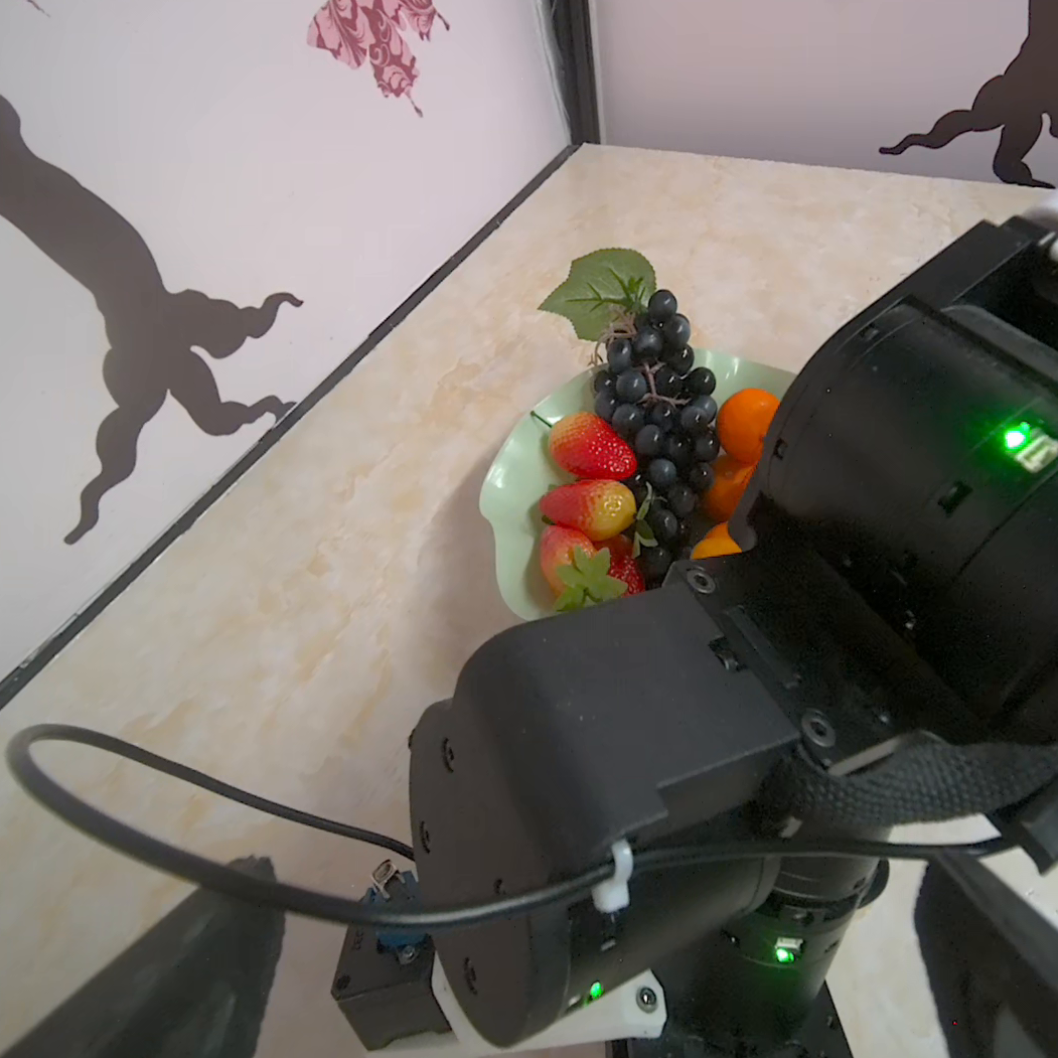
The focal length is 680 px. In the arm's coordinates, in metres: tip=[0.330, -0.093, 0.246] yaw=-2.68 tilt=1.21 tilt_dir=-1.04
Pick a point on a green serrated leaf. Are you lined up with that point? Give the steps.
Green serrated leaf: pixel (611, 279)
Going straight down, the gripper lands at: (608, 943)
Offset right in the picture ≈ -0.002 m
Offset up in the picture ≈ 0.369 m
Picture right, in the arm's axes = (cos(yaw), sin(yaw)) = (cos(-2.68), sin(-2.68)) = (-0.895, -0.445)
Picture up, in the arm's axes = (-sin(yaw), cos(yaw)) = (0.445, -0.895)
Move = offset right · picture right + offset up · picture up = -0.002 · (-0.895, -0.445) + 0.369 · (0.445, -0.895) = (0.166, -0.329) m
Target = tip + move = (0.330, -0.093) + (0.166, -0.329) = (0.496, -0.422) m
Distance to move = √(0.166² + (-0.329)²) = 0.369 m
Lined up (within 0.02 m)? 0.369 ≥ 0.02, so no
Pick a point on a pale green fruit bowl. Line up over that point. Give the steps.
Pale green fruit bowl: pixel (523, 472)
Going straight down, the gripper lands at: (608, 943)
Offset right in the picture ≈ -0.068 m
Offset up in the picture ≈ 0.275 m
Picture right, in the arm's axes = (cos(yaw), sin(yaw)) = (cos(-2.68), sin(-2.68)) = (-0.895, -0.445)
Picture up, in the arm's axes = (-sin(yaw), cos(yaw)) = (0.445, -0.895)
Move = offset right · picture right + offset up · picture up = -0.068 · (-0.895, -0.445) + 0.275 · (0.445, -0.895) = (0.183, -0.216) m
Target = tip + move = (0.330, -0.093) + (0.183, -0.216) = (0.513, -0.309) m
Distance to move = √(0.183² + (-0.216)²) = 0.283 m
Lined up already (within 0.02 m)? 0.283 ≥ 0.02, so no
